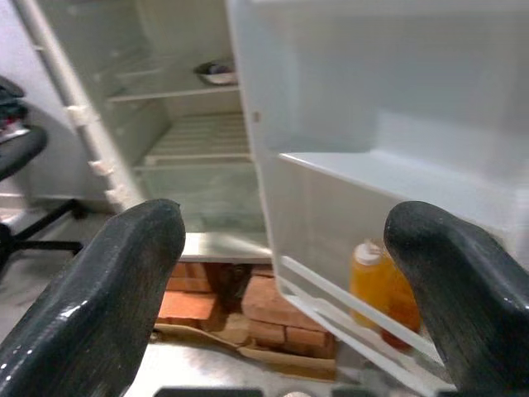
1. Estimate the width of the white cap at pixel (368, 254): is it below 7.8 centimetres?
Yes.
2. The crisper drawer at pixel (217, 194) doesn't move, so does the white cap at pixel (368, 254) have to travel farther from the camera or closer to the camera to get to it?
Farther.
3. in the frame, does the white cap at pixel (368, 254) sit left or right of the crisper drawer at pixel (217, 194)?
Right.
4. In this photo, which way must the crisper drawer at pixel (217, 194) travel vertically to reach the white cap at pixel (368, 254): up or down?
Down.
